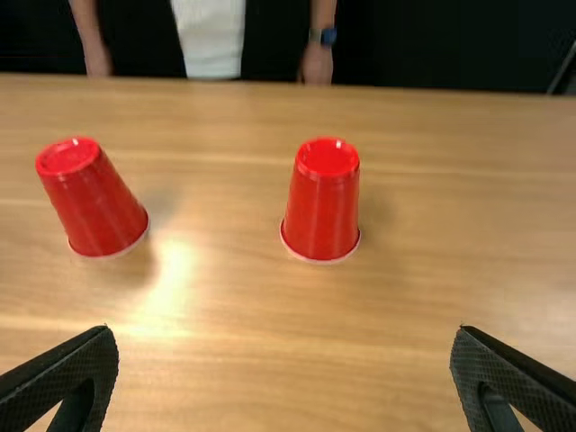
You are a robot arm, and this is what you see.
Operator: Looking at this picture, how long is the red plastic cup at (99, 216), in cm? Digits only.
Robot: 13.2
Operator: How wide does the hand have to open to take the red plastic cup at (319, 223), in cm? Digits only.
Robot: 7.1
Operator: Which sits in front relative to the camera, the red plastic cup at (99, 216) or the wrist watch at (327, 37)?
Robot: red plastic cup
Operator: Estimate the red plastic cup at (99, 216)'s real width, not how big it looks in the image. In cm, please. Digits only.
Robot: 7.2
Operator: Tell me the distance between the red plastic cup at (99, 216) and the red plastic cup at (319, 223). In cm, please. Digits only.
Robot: 23.5
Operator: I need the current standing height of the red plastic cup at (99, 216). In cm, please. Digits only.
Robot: 11.4
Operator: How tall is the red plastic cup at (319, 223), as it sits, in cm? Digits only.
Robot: 11.1
